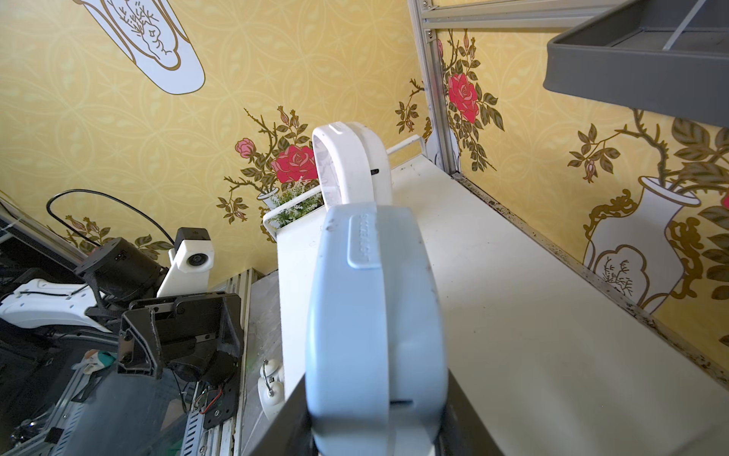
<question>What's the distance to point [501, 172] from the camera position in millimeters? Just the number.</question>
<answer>656</answer>
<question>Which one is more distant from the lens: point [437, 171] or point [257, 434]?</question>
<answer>point [257, 434]</answer>
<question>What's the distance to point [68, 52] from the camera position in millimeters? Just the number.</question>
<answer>482</answer>
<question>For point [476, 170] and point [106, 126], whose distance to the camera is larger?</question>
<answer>point [476, 170]</answer>
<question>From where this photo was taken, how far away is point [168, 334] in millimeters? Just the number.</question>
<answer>280</answer>
